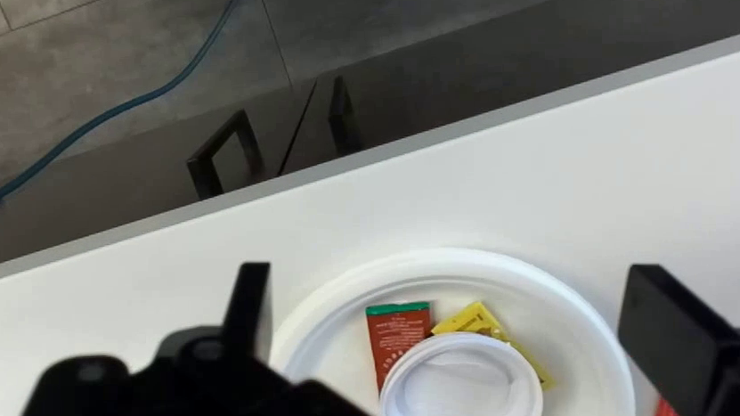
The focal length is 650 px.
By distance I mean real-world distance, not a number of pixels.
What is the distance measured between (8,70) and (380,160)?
3.433ft

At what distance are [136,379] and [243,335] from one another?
0.021 metres

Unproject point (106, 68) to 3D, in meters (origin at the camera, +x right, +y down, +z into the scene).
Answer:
(-0.474, -0.251, 1.144)

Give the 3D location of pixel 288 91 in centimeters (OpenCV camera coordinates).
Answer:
(-13.4, -19.1, 106.1)

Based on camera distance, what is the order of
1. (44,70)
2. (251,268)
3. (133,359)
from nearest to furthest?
(251,268) < (133,359) < (44,70)

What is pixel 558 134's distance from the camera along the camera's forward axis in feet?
1.169

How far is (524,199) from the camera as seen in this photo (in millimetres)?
367

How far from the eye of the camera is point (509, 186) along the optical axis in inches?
14.36

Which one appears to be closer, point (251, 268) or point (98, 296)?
point (251, 268)

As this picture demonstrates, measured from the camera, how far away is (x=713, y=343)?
13.0cm

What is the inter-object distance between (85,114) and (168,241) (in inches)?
36.23

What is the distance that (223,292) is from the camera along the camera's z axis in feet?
1.239

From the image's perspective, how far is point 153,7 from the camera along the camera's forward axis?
1111 millimetres

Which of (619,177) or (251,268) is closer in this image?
(251,268)

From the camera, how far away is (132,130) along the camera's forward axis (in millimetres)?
1176

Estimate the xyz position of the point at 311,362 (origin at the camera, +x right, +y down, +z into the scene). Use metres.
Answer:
(-0.036, 0.092, 0.389)

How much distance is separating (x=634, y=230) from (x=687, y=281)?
0.150 ft

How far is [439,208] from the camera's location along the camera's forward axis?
0.367 metres

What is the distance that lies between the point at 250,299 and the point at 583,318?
278mm

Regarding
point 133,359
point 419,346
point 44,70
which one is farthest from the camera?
point 44,70

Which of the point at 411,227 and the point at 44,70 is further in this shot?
the point at 44,70

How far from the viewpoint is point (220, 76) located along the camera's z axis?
3.743 ft

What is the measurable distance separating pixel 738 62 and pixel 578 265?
5.15 inches
